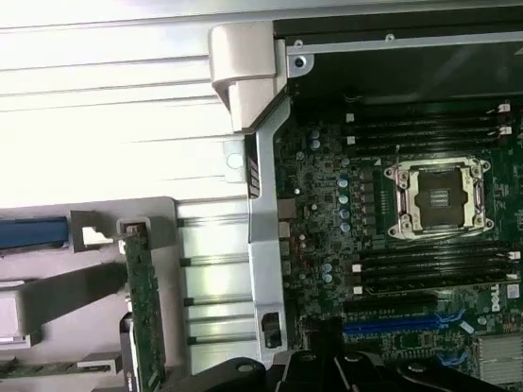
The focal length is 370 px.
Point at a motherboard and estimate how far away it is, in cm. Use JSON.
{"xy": [432, 218], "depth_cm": 35.0}
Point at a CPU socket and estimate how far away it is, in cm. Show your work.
Position in the image: (439, 190)
Opposite edges: (395, 201), (483, 195)
Size in pixels = √((483 − 395)² + (201 − 195)²) = 88 px
True size ≈ 8.4 cm
Distance from the camera = focal length × true size ÷ size in pixels = 370 × 8.4 ÷ 88 = 35.3 cm
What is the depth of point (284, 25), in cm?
19.8
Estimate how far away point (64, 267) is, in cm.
36.2
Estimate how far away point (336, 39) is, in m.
0.20
